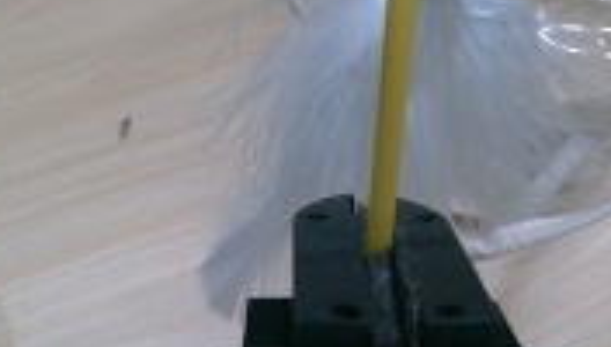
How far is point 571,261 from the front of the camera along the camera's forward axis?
0.33 m

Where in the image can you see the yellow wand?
(397, 67)

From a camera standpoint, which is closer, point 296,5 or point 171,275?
point 171,275

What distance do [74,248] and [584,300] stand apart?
224mm

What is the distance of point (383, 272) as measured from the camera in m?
0.10

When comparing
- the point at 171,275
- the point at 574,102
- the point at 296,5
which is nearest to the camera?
the point at 171,275

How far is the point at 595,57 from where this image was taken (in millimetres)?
403

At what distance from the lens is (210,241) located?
1.112 ft

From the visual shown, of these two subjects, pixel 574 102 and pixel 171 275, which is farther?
pixel 574 102

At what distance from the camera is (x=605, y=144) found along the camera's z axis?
1.185 feet

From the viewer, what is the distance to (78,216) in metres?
0.35

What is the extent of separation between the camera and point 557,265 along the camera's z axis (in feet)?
1.07

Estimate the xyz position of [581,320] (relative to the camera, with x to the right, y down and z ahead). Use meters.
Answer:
(0.114, 0.061, 0.309)

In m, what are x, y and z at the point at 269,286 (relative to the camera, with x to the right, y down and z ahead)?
(-0.015, 0.048, 0.318)

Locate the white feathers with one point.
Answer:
(331, 109)

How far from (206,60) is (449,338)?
34.5 centimetres

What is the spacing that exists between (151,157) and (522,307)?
18.7cm

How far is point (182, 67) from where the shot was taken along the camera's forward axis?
0.41 metres

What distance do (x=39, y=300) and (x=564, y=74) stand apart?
0.28 metres
